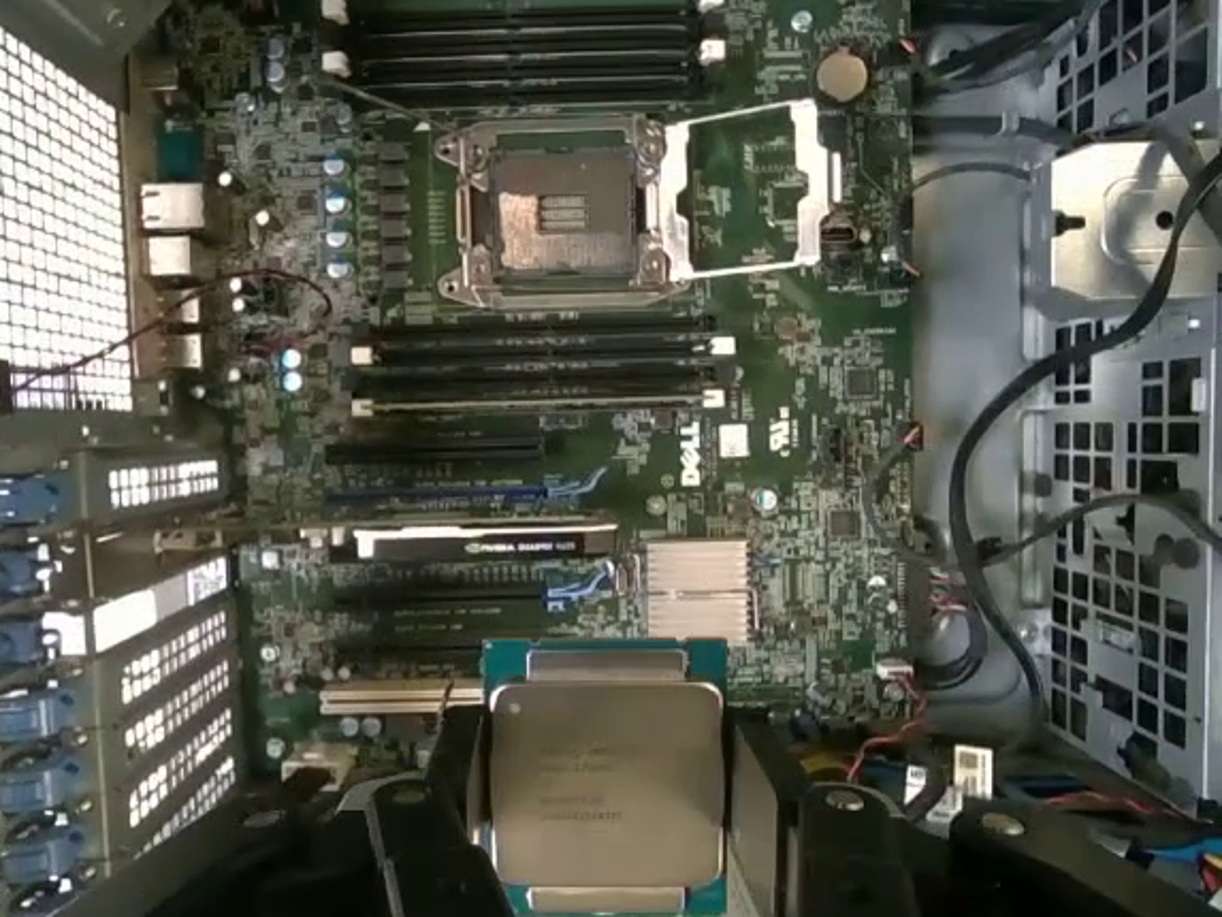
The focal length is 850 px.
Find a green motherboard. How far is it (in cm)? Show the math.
Pixel: (536, 421)
Edges: (231, 380), (909, 356)
Span in pixels = sqrt((909 - 231)**2 + (380 - 356)**2) = 678 px
Physical span ~ 28.1 cm
Distance = focal length * physical span / span in pixels = 850 * 28.1 / 678 = 35.2 cm
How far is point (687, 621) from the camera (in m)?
0.35
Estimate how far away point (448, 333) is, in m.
0.34
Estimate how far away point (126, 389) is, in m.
0.31
